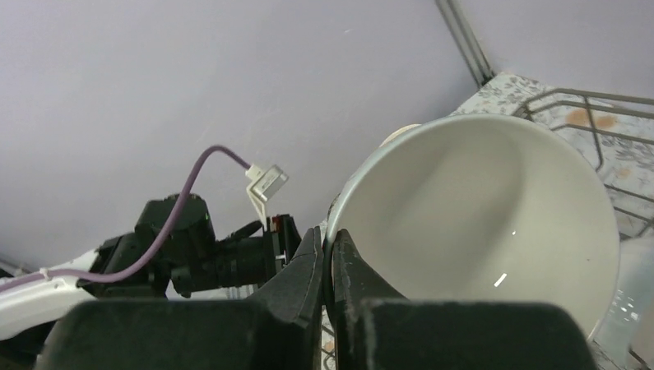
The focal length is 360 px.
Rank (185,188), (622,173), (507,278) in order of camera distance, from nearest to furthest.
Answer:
1. (507,278)
2. (185,188)
3. (622,173)

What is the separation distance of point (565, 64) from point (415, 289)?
1.927 ft

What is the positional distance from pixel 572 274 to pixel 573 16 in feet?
1.625

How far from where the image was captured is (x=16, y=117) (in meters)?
0.612

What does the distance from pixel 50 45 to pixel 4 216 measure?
1.145 ft

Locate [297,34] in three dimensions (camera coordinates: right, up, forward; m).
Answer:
(-0.056, 0.284, 0.677)

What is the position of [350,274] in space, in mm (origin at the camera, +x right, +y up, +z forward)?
(6, -23, 92)

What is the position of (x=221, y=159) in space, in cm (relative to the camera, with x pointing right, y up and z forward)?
(-22.2, 5.3, 75.4)

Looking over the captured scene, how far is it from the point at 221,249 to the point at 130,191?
1.442 feet

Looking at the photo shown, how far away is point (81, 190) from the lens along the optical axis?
2.298 ft

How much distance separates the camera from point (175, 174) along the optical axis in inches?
29.14

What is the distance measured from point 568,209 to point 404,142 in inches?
3.10

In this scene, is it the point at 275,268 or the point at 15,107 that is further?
the point at 15,107

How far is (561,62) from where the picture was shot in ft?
1.904

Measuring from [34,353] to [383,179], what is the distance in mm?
578

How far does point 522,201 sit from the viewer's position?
16.2 cm

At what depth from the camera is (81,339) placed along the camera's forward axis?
0.104 ft

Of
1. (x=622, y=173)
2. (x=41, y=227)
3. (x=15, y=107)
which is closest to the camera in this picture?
(x=622, y=173)

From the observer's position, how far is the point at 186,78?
0.660 meters

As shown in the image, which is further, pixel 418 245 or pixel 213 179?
pixel 213 179

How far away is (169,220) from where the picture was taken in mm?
345

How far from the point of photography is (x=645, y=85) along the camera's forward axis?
0.474m

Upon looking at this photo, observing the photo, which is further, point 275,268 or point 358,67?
point 358,67
